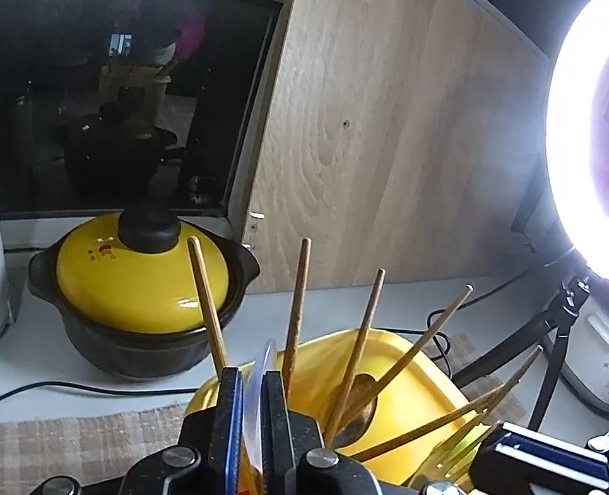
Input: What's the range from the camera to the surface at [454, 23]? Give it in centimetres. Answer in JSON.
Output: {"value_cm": 39.8}
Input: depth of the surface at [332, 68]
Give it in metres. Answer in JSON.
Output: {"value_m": 0.357}
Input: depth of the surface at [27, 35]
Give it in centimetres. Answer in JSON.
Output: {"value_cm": 27.3}
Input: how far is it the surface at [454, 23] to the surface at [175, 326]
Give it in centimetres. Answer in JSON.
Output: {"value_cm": 45.7}
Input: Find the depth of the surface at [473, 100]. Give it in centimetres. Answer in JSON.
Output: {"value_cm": 47.2}
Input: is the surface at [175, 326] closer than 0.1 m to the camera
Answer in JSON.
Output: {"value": false}
